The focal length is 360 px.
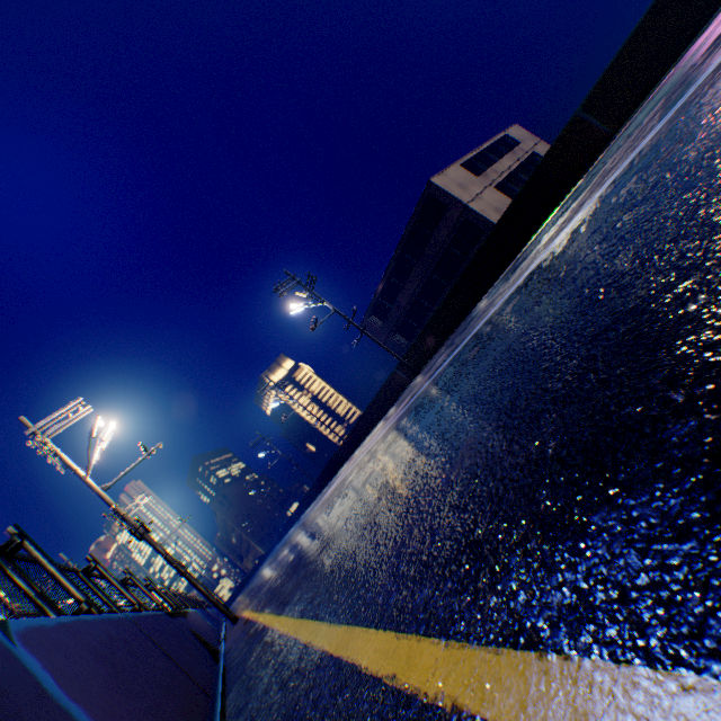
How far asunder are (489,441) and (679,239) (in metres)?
1.17

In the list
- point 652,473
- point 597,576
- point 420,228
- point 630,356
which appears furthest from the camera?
point 420,228

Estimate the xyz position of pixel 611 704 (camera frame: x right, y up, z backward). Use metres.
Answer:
(0.37, -0.51, -0.54)

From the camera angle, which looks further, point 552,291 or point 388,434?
point 388,434

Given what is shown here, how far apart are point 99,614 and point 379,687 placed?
322 centimetres

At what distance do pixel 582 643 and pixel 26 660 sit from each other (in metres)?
2.30

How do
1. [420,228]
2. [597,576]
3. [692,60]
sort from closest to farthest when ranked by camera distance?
[597,576] → [692,60] → [420,228]

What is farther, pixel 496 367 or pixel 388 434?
pixel 388 434

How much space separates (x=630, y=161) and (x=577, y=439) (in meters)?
4.82

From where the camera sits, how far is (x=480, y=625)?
3.02 feet

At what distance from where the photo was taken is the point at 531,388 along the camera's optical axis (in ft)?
6.02

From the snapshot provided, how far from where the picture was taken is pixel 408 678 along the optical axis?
104 centimetres

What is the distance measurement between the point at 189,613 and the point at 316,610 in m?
9.41

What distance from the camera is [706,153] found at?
1.93m

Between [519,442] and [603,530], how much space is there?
73cm

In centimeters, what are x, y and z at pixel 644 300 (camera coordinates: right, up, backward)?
(108, 23, -137)

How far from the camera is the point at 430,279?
95.9 feet

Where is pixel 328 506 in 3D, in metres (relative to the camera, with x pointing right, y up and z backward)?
(-0.91, -4.14, -10.23)

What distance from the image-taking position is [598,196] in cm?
463

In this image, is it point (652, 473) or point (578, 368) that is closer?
point (652, 473)

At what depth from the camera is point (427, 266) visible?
27.9 meters

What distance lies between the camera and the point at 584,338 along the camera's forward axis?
166cm

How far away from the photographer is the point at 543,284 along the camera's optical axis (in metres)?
3.71
